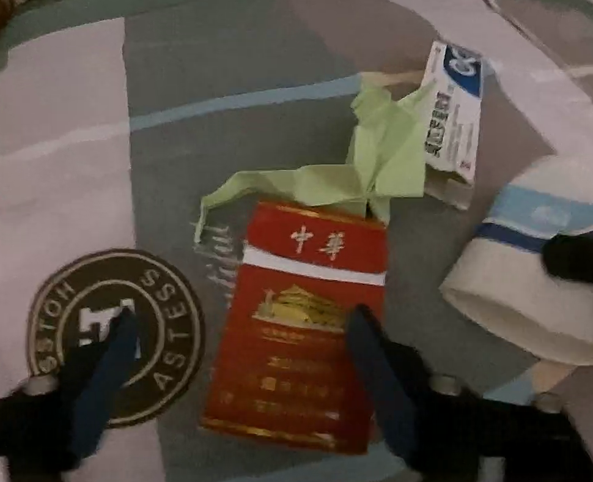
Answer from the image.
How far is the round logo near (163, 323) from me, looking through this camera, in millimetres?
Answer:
~145 mm
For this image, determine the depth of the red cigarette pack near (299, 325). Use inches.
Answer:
~5.0 in
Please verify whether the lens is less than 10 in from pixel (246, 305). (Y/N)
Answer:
Y
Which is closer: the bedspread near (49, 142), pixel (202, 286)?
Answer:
Pixel (202, 286)
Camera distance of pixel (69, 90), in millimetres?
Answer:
~227 mm
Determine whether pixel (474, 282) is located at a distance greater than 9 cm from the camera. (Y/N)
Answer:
Y
